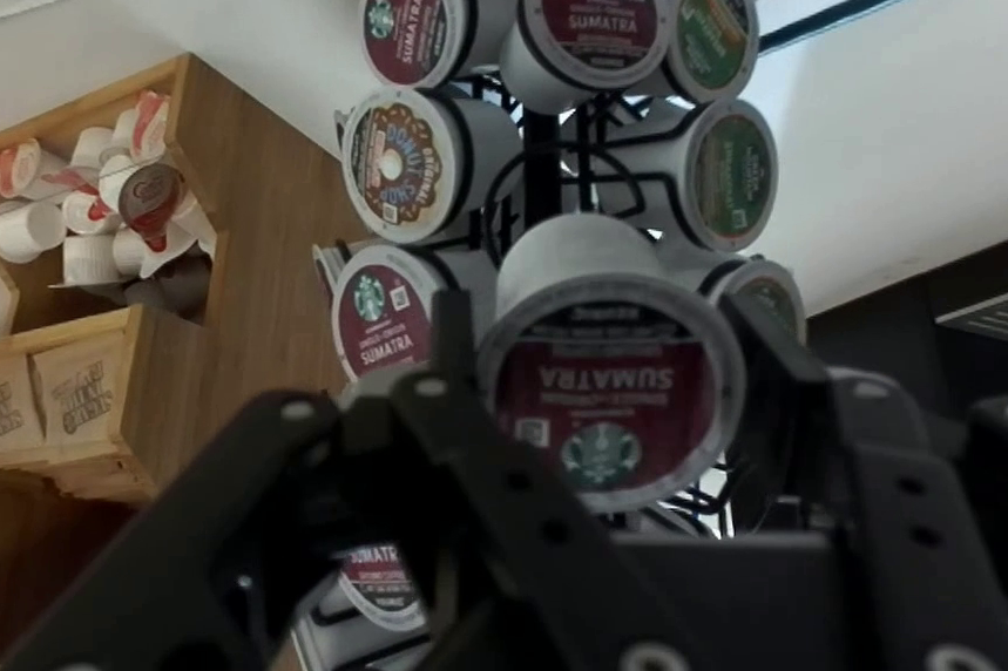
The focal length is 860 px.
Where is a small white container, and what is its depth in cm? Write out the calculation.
Pixel: (589, 35)
Edge pixels: (516, 8), (664, 56)
Size in pixels = sqrt((664 - 516)^2 + (56 - 8)^2) = 156 px
Physical size: about 4.9 cm
Distance from the camera = focal length * physical size / size in pixels = 860 * 4.9 / 156 = 27.0 cm
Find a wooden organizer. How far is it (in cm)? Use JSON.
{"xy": [26, 534], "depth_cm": 44.8}
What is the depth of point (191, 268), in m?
0.489
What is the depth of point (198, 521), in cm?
9.5
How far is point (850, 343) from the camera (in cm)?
68.3
